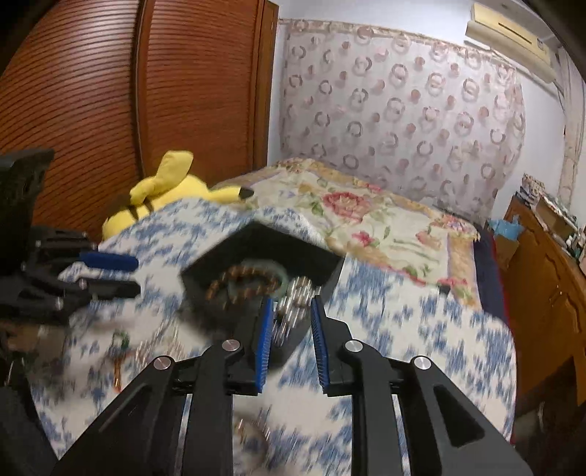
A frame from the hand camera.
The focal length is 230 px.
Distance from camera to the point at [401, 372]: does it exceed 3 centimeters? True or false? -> True
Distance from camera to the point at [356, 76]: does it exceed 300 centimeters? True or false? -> False
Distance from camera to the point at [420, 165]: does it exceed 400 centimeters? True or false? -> False
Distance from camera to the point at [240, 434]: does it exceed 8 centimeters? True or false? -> True
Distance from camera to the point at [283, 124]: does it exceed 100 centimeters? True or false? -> True
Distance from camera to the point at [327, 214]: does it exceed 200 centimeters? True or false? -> False
